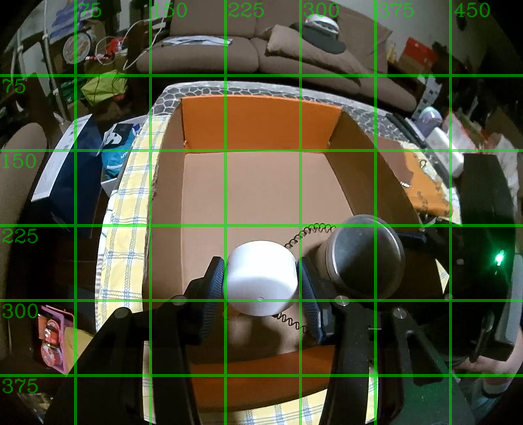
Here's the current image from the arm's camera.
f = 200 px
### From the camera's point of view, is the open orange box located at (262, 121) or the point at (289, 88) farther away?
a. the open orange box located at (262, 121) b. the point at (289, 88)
b.

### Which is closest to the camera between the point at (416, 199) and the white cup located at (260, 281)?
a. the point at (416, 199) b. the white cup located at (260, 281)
b.

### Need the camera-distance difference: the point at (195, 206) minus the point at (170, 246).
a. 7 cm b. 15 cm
a.

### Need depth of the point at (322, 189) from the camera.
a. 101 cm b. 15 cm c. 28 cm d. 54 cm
c.

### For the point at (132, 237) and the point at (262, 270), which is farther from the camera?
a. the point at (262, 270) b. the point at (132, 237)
b.

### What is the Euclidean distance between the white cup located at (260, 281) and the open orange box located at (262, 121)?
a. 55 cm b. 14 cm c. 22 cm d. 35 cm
c.

